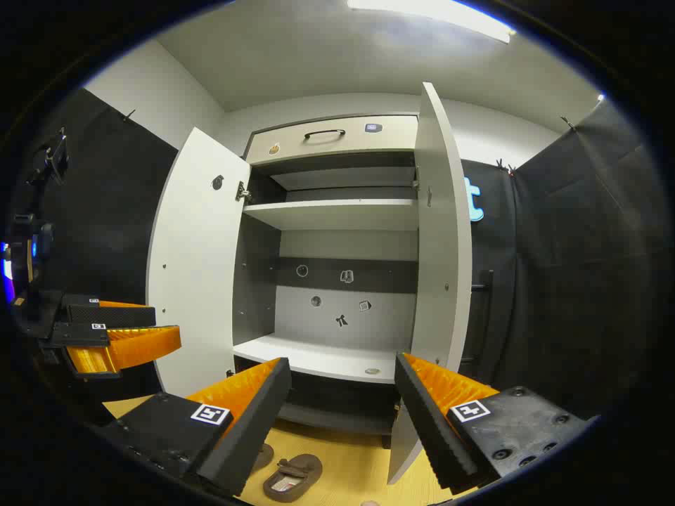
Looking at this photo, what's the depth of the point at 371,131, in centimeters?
Estimated at 53.9 centimeters.
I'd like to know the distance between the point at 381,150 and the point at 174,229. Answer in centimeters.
Roughly 53.9 centimeters.
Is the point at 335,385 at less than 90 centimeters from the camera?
Yes
